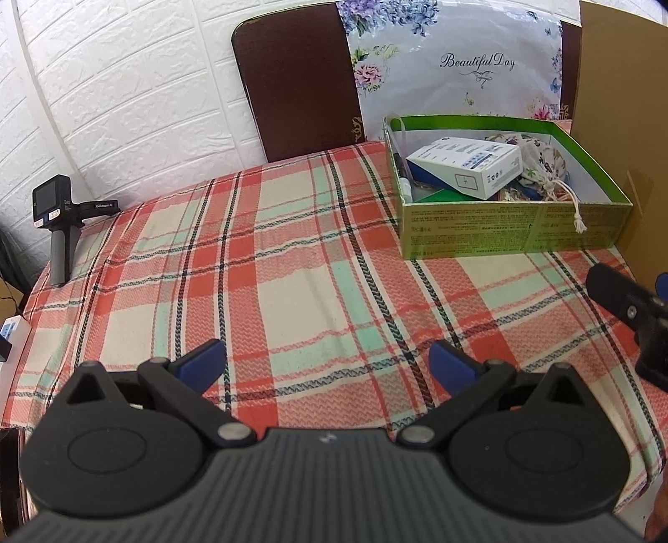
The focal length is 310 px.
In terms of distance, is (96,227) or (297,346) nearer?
(297,346)

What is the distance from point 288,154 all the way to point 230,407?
413mm

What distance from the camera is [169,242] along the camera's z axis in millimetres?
386

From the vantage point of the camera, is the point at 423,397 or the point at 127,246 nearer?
the point at 423,397

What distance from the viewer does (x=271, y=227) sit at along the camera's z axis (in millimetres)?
366

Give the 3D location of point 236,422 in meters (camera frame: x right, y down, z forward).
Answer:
(-0.020, 0.035, 0.064)

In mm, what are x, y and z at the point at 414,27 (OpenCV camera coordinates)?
(140, -380, 366)

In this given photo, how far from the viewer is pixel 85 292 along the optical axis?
35.1cm

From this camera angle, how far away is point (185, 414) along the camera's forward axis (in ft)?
0.211

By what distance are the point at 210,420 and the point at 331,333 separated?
19.3 centimetres

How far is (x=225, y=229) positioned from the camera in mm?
383

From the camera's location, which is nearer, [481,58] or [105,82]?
[105,82]

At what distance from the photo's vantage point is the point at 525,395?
7.8 centimetres

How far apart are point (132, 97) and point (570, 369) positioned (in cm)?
59.3

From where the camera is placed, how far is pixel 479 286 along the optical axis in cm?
26.1

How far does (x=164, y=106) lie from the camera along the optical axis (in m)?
0.411

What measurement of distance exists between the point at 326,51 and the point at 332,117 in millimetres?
113

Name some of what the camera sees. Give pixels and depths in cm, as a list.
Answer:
- grip [59,225]: 37.1 cm
- floral drawstring pouch [540,161]: 26.2 cm
- green open box [513,227]: 25.2 cm
- brown board [292,79]: 41.3 cm
- white carton [467,164]: 26.6 cm
